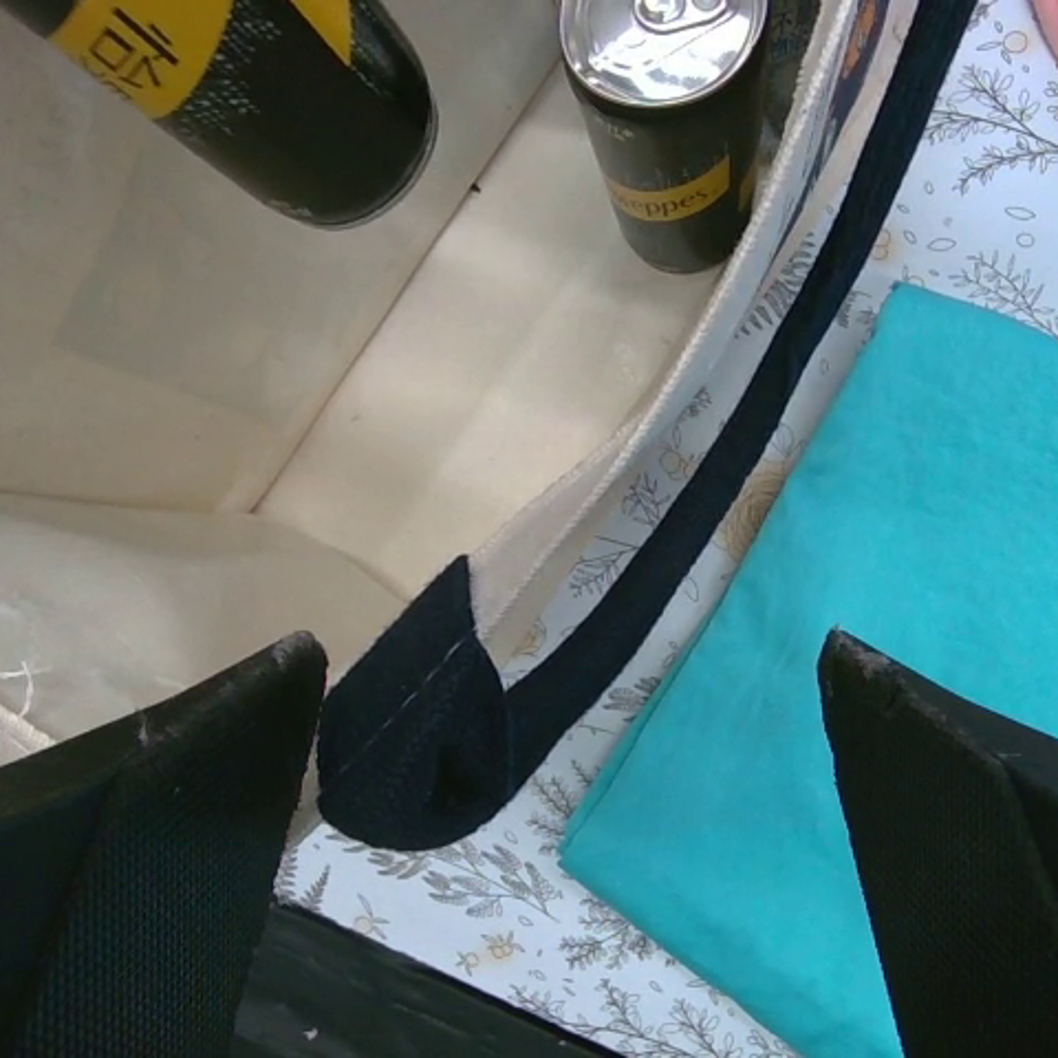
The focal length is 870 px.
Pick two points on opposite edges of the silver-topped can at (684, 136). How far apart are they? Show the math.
True span: about 5.1 cm
Endpoints: (591, 136), (759, 136)
Apparent span = 759 - 591 = 168 px
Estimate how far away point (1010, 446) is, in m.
0.312
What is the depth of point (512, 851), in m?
0.376
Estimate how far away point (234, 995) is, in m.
0.109
